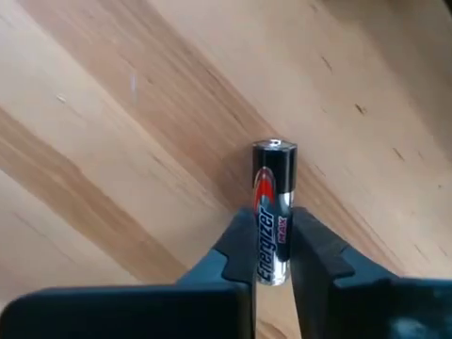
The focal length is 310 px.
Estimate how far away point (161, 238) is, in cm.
10.8
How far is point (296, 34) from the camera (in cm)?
9.0
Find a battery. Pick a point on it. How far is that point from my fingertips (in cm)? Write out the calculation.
Where the fingertips would meet: pixel (272, 221), depth ≈ 10.9 cm
Battery: pixel (273, 151), depth ≈ 9.2 cm
Ahead = object depth - fingertip depth = 9.2 - 10.9 = -1.7 cm
Right of the fingertips ≈ -0.1 cm
Down from the fingertips ≈ -2.4 cm
Straight-line distance = √(ahead² + right² + down²) = √((-1.7)² + (-0.1)² + (-2.4)²) = 2.9 cm
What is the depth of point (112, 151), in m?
0.10
